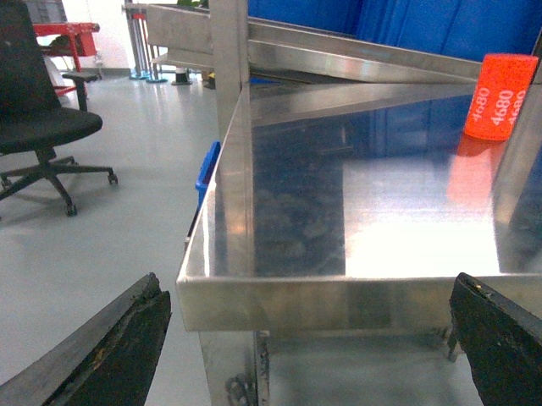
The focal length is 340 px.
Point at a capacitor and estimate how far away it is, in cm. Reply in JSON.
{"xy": [500, 97], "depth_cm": 36.7}
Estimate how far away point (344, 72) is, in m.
0.674
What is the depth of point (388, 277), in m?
0.195
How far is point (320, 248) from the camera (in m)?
0.218
